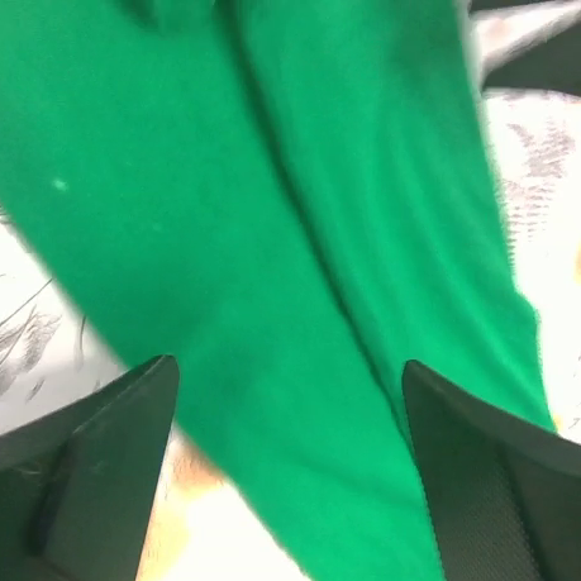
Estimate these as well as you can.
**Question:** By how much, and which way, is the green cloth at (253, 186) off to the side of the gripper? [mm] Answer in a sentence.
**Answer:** Centering the tool tip on the green cloth at (253, 186) calls for a sideways translation of 12mm to the left.

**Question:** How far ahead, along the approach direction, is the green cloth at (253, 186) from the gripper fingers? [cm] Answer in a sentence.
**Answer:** The along-axis distance from the fingertips to the green cloth at (253, 186) works out to 7cm.

